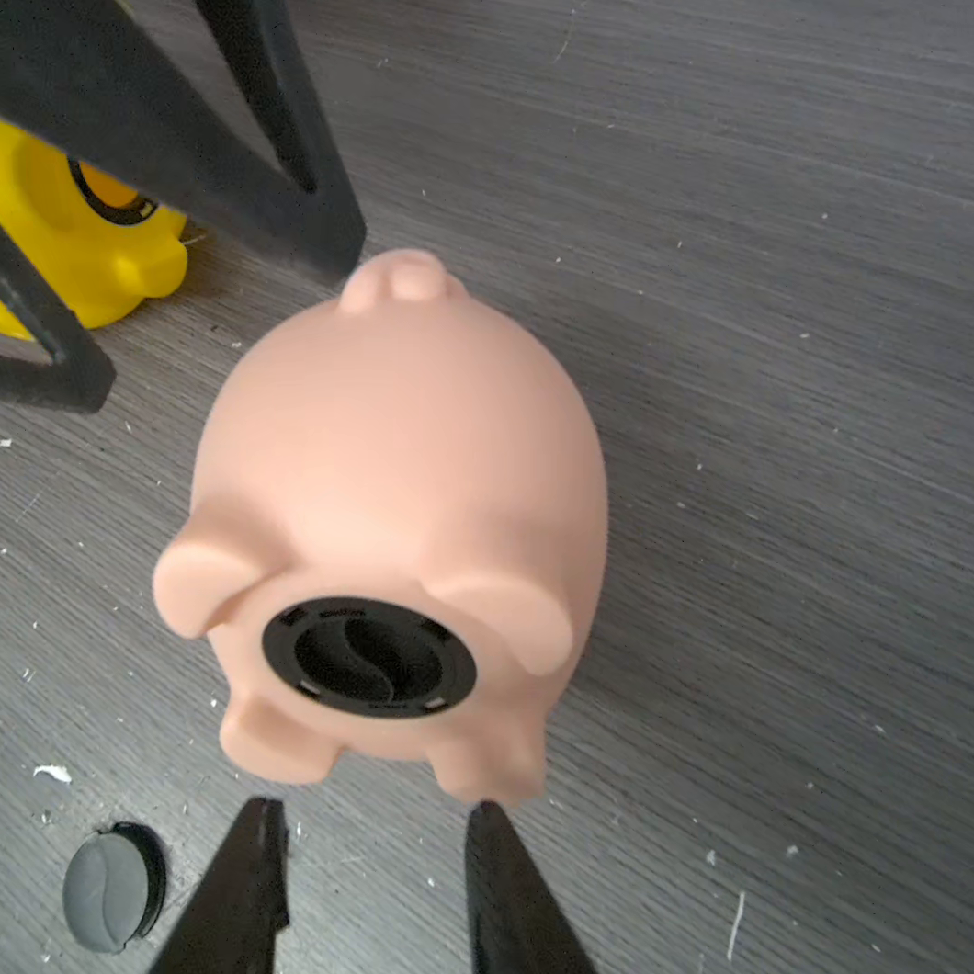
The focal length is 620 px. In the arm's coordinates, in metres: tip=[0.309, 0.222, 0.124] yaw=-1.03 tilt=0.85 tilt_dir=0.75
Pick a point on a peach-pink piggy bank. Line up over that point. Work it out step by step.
Peach-pink piggy bank: at (382, 564)
Where the gripper would land: (481, 777)
Error right in the picture ≈ -0.001 m
Error up in the picture ≈ 0.036 m
Picture right, in the arm's axes = (cos(yaw), sin(yaw)) = (cos(-1.03), sin(-1.03)) = (0.515, -0.857)
Picture up, in the arm's axes = (-sin(yaw), cos(yaw)) = (0.857, 0.515)
Move = error right × picture right + error up × picture up = -0.001 × (0.515, -0.857) + 0.036 × (0.857, 0.515) = (0.030, 0.019) m
Goal = tip + move = (0.309, 0.222) + (0.030, 0.019) = (0.339, 0.241) m
Distance to move = √(0.030² + 0.019²) = 0.036 m
Lined up to begin with (within 0.02 m)? 0.036 ≥ 0.02, so no
